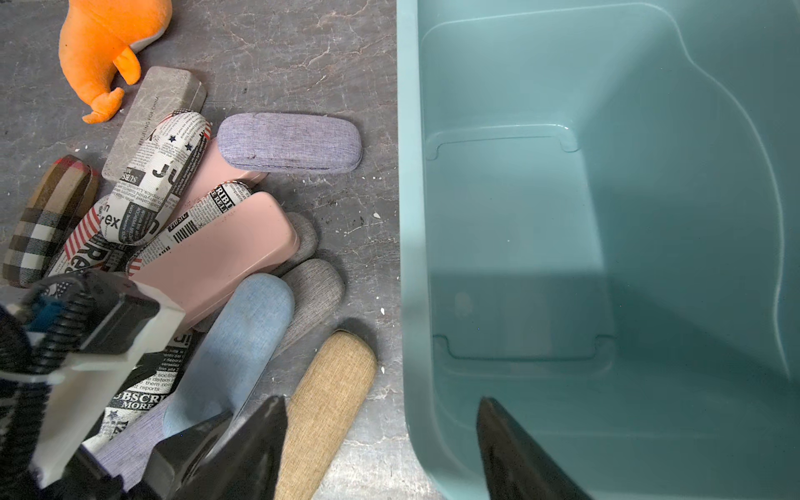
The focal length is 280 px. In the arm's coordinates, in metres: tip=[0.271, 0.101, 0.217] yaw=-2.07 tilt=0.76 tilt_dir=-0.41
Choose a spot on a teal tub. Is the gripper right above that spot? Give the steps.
Teal tub: pixel (601, 129)
Where the gripper would land: (403, 362)
Error right in the picture ~ 0.199 m
Error up in the picture ~ 0.208 m
Picture right, in the arm's axes = (cos(yaw), sin(yaw)) = (cos(-2.07), sin(-2.07)) = (-0.479, -0.878)
Picture up, in the arm's axes = (-sin(yaw), cos(yaw)) = (0.878, -0.479)
Move = error right * picture right + error up * picture up = 0.199 * (-0.479, -0.878) + 0.208 * (0.878, -0.479) = (0.087, -0.274) m
Target = tip + move = (0.271, 0.101) + (0.087, -0.274) = (0.358, -0.173) m
Distance to move = sqrt(0.087**2 + (-0.274)**2) = 0.287 m
Lined up (within 0.02 m)? 0.287 >= 0.02, so no
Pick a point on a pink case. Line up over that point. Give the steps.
Pink case: pixel (248, 240)
Where the gripper would land: (403, 362)
Error right in the picture ~ -0.148 m
Error up in the picture ~ 0.107 m
Picture right, in the arm's axes = (cos(yaw), sin(yaw)) = (cos(-2.07), sin(-2.07)) = (-0.479, -0.878)
Picture up, in the arm's axes = (-sin(yaw), cos(yaw)) = (0.878, -0.479)
Move = error right * picture right + error up * picture up = -0.148 * (-0.479, -0.878) + 0.107 * (0.878, -0.479) = (0.165, 0.079) m
Target = tip + move = (0.271, 0.101) + (0.165, 0.079) = (0.436, 0.180) m
Distance to move = sqrt(0.165**2 + 0.079**2) = 0.183 m
Lined up before moving (within 0.02 m)? 0.183 >= 0.02, so no
